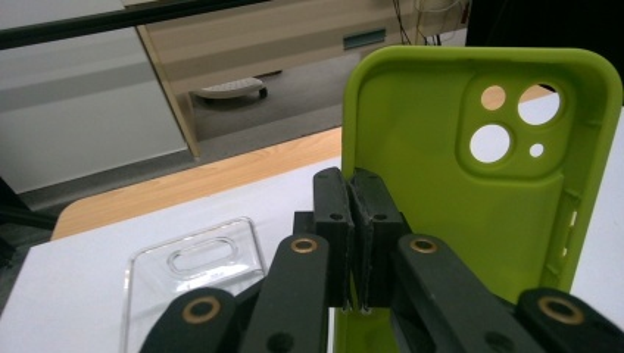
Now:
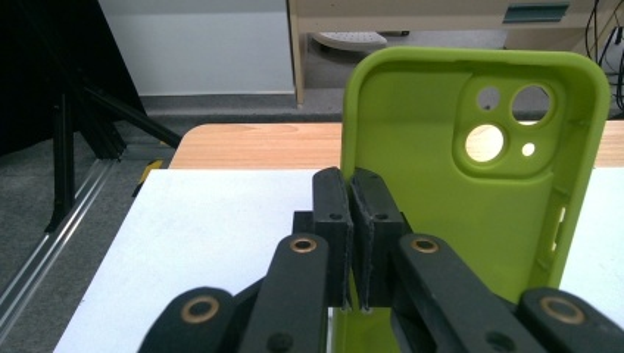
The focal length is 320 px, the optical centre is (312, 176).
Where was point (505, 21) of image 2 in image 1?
[345, 48]
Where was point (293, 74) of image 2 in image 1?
[181, 132]
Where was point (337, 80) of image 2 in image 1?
[227, 126]
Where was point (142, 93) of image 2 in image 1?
[20, 190]
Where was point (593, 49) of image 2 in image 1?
hidden
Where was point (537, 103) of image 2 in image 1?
hidden
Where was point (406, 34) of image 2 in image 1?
[279, 72]
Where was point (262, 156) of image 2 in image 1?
[132, 210]
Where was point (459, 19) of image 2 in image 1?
[310, 55]
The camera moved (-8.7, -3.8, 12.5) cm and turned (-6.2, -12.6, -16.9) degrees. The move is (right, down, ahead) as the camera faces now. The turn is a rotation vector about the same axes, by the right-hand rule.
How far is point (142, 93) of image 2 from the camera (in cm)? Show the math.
Same point in image 1: (20, 190)
Lens distortion: small
Corrected for the turn = (20, 190) rotated by (6.2, 12.6, 16.9) degrees = (137, 92)
Shift in x = 137 - 142 = -5 px, too small to triangulate
Estimated depth ≈ 142.5 cm
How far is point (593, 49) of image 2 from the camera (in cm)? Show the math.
Same point in image 1: hidden, so can't triangulate
Estimated depth ≈ 122.9 cm
